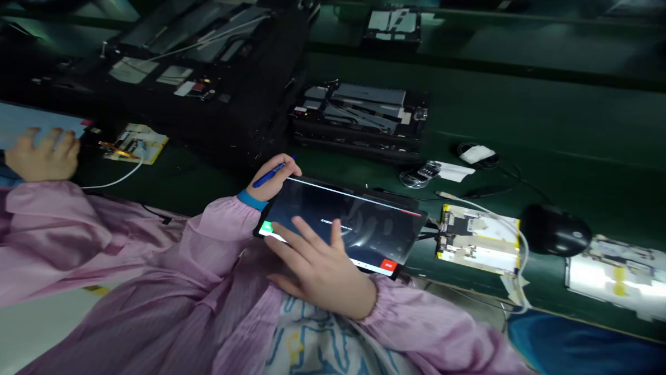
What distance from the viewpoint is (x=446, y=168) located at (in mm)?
406

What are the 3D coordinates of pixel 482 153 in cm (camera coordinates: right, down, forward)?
(28.3, -8.8, 42.7)

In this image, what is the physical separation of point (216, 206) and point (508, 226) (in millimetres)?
510

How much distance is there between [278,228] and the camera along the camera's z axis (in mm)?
222

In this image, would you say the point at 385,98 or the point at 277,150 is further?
the point at 385,98

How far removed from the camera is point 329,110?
353 millimetres

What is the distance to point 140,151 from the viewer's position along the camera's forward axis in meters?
0.324

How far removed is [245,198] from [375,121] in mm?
296

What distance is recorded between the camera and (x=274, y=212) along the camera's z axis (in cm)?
29.2

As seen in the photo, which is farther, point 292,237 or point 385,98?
point 385,98

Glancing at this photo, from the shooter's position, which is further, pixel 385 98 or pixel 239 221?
pixel 385 98

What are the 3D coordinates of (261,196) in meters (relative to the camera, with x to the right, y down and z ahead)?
(-0.115, 0.020, 0.272)

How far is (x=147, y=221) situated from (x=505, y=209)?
874 mm

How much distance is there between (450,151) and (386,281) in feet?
1.247

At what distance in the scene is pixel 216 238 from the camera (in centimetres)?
24.4

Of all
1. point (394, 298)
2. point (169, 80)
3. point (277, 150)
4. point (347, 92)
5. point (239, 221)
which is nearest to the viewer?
point (169, 80)

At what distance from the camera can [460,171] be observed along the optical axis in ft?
1.321

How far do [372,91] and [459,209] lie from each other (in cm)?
34.4

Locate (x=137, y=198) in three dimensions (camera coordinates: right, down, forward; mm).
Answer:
(-470, 36, 345)

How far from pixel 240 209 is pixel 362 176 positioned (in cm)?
25.3

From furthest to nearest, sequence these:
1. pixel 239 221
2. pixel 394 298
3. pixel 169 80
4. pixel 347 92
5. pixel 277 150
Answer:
pixel 347 92
pixel 277 150
pixel 239 221
pixel 394 298
pixel 169 80

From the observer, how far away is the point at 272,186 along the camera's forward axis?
0.267 m

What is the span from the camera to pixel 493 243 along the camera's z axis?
384 millimetres
